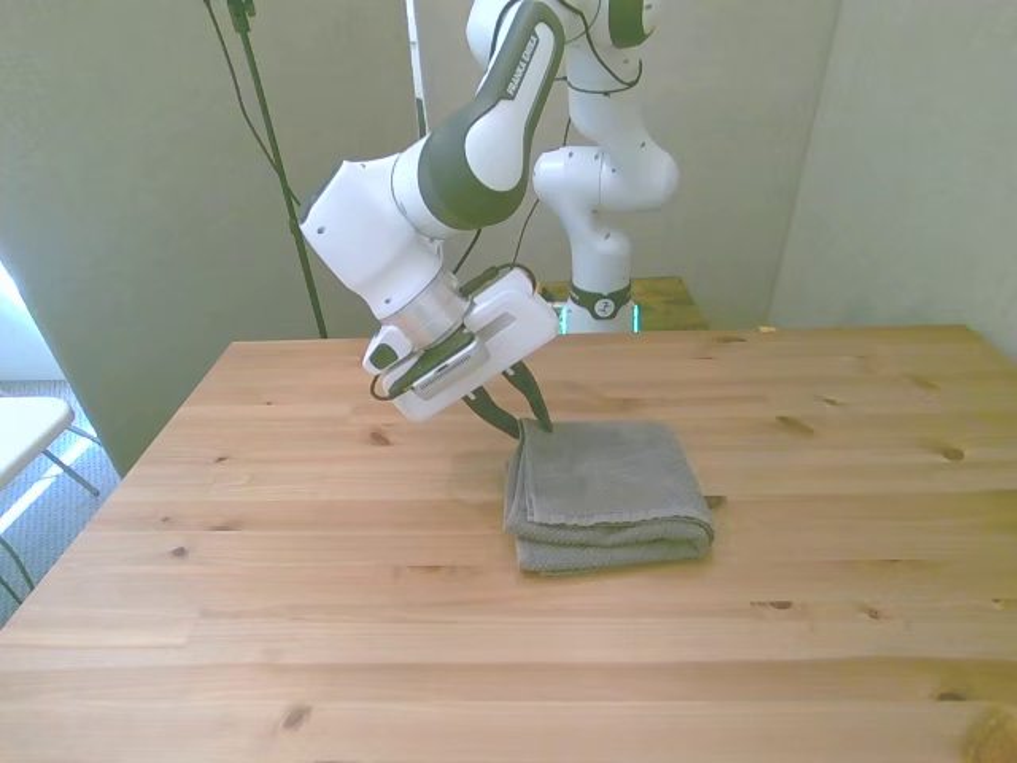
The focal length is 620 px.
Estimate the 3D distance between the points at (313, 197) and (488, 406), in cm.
28.0
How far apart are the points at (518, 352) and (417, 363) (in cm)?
10.8
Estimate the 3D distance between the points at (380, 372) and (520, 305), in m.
0.166
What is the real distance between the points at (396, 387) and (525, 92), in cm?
31.9
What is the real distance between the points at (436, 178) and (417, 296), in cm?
11.3
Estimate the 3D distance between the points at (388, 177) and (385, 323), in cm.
14.0
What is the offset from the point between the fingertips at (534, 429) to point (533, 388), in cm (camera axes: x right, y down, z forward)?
-0.3, -4.8, -3.9
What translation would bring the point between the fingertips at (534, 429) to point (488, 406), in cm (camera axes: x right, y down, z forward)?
-5.2, -2.9, -2.9
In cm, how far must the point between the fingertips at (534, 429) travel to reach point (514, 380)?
7.9
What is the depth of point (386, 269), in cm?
57.7
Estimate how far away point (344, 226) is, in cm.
55.5
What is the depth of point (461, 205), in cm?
53.8
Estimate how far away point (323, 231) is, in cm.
55.7
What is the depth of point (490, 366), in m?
0.656
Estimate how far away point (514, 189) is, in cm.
55.0
